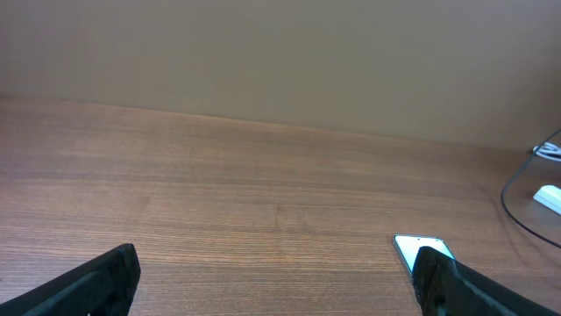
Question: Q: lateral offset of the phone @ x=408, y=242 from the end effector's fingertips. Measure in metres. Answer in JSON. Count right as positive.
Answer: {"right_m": 0.160}

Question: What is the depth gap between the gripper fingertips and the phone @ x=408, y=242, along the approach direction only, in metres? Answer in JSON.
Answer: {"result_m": 0.204}

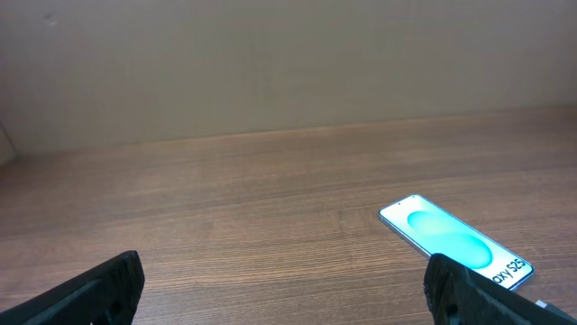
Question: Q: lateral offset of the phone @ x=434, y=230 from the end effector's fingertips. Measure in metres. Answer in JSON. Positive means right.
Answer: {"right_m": 0.166}

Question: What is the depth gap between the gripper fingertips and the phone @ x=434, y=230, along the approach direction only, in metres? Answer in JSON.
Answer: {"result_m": 0.195}

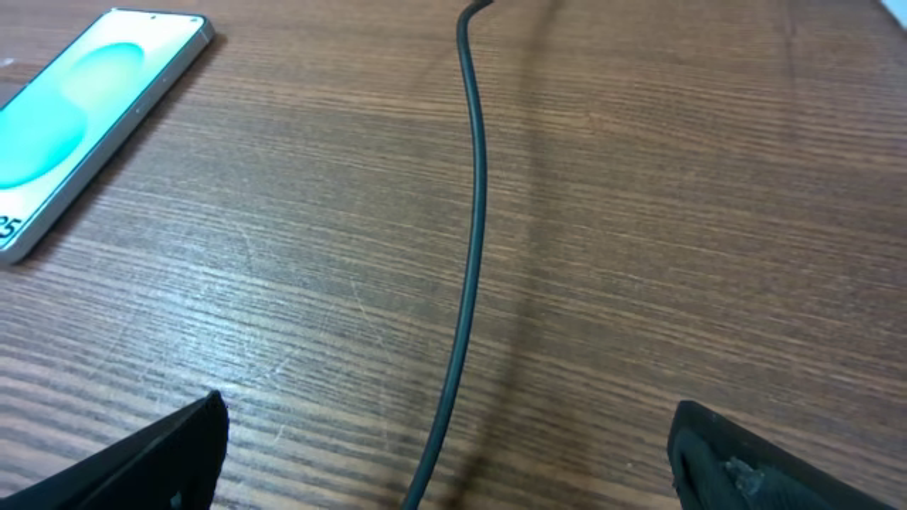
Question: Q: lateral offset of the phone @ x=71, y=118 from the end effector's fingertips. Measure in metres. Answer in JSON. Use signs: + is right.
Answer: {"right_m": -0.164}

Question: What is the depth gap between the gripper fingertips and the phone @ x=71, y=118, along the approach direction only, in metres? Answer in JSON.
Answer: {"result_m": 0.129}

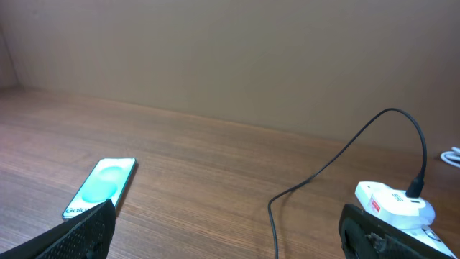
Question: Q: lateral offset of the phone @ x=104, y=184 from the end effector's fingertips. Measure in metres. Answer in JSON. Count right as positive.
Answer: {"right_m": -0.201}

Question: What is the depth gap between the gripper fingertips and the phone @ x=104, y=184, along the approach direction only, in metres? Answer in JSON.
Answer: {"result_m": 0.230}

